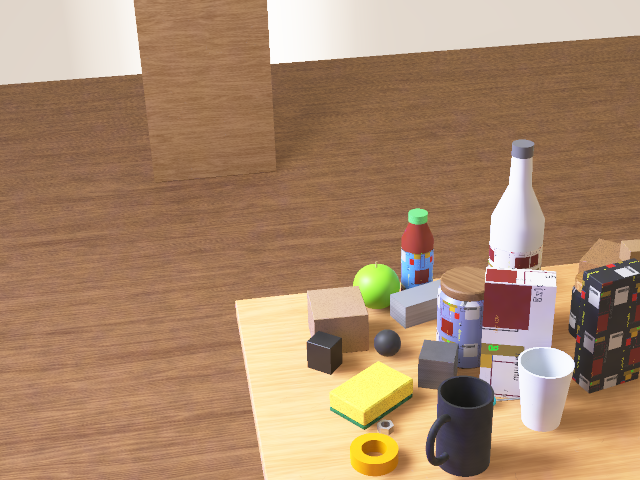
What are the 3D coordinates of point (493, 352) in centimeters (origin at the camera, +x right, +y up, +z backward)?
(23.1, -15.0, -130.4)

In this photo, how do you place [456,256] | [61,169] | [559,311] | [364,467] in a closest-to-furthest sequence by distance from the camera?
[364,467]
[559,311]
[456,256]
[61,169]

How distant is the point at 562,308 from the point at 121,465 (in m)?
1.511

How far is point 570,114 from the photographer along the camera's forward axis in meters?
4.908

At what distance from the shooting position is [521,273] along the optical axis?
1273mm

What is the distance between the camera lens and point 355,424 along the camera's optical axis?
1.289 metres

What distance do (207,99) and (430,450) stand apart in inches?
125.48

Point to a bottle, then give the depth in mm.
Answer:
(416, 251), 1524 mm

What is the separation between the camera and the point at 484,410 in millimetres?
1156

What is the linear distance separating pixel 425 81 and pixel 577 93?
826 mm

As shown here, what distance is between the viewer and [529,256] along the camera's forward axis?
1.393 m

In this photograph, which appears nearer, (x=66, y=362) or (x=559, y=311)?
(x=559, y=311)

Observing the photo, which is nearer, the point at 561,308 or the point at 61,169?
the point at 561,308

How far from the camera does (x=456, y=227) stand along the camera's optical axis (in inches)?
150.77

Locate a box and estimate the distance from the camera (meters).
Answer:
[608,327], 1.295 meters

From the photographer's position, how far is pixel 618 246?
1620 millimetres

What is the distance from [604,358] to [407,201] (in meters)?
2.756

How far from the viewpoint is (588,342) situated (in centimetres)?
131.2

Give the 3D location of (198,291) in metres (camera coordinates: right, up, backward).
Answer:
(-0.428, -0.182, -3.445)
